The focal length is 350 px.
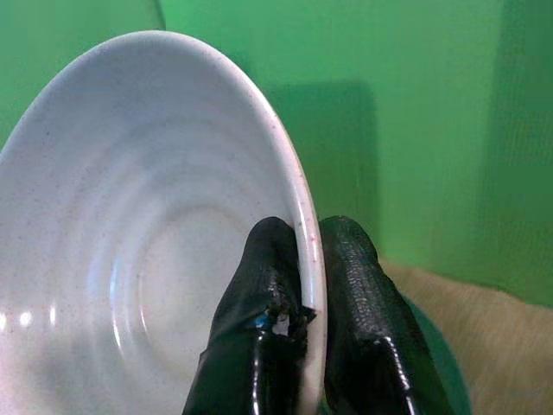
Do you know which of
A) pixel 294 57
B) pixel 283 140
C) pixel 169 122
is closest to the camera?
pixel 283 140

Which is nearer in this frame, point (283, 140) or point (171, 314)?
point (283, 140)

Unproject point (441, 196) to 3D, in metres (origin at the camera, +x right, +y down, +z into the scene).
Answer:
(0.134, -0.006, 0.284)

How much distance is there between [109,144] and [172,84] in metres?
0.046

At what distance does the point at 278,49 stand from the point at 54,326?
0.906ft

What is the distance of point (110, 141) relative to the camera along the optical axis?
0.144 meters

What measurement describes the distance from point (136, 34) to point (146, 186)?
2.38 inches

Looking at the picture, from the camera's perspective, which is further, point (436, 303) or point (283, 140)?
point (436, 303)

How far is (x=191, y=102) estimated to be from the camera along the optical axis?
0.119 meters

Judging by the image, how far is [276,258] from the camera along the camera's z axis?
7.1 centimetres

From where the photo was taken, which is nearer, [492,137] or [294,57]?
[492,137]

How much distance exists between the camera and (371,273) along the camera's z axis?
0.225 ft

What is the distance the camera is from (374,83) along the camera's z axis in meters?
0.277

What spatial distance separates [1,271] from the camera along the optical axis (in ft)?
0.483

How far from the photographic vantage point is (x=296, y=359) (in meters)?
0.062

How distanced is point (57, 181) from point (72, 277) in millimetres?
42

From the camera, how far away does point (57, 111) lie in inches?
5.58

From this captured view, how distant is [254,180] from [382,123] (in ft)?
0.679

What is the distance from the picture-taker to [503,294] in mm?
290

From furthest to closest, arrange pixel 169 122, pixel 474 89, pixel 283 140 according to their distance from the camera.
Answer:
1. pixel 474 89
2. pixel 169 122
3. pixel 283 140

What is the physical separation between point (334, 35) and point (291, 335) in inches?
10.70

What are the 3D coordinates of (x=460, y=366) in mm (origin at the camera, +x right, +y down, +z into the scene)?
(143, 126, 271)

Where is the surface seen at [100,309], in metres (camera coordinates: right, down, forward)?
(-0.077, 0.046, 0.151)
